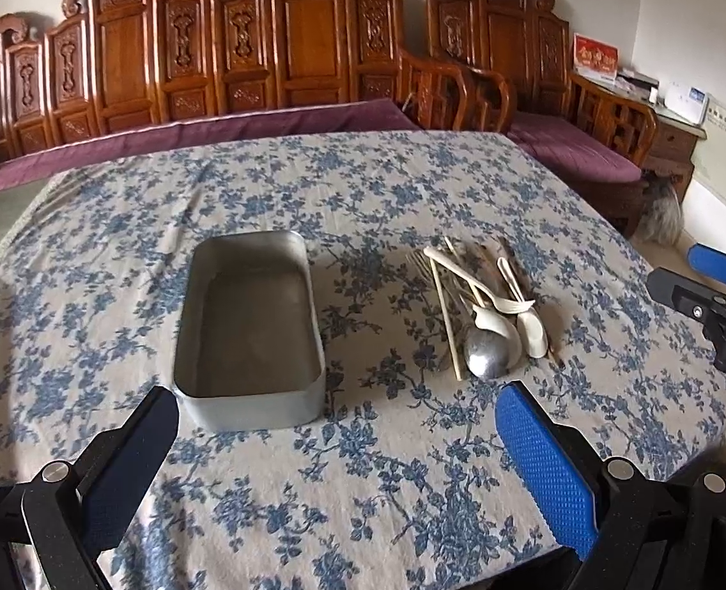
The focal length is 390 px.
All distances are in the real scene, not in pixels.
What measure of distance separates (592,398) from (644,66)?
212.5 cm

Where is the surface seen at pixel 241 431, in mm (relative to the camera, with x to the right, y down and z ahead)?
(-99, 115, 303)

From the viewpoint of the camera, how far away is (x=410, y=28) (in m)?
1.274

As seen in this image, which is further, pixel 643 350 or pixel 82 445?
pixel 643 350

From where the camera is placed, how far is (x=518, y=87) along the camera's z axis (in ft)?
4.601

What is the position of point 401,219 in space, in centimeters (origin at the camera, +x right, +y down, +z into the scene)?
(5.6, -10.7, 55.2)

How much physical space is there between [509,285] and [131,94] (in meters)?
1.413

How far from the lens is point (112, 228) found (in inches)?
19.95

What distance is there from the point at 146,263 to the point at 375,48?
1223mm

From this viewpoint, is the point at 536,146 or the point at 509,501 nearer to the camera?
the point at 509,501

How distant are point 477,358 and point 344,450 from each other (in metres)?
0.151

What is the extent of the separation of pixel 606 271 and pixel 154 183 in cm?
75.1

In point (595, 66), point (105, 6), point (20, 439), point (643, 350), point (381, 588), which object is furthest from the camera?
point (595, 66)

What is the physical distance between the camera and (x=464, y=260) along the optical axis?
48.9 cm

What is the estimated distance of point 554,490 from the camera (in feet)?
0.260

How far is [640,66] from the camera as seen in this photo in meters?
1.447

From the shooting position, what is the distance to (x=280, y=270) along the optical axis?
0.448 meters

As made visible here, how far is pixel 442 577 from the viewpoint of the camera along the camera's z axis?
22.4 centimetres

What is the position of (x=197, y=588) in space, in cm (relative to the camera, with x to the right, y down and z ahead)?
(-11.1, 20.9, 20.1)

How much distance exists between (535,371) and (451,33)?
56.09 inches

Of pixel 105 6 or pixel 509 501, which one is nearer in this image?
pixel 509 501

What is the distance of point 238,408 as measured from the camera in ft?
0.904

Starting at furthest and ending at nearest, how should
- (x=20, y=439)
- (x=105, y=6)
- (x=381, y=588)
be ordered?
1. (x=105, y=6)
2. (x=20, y=439)
3. (x=381, y=588)
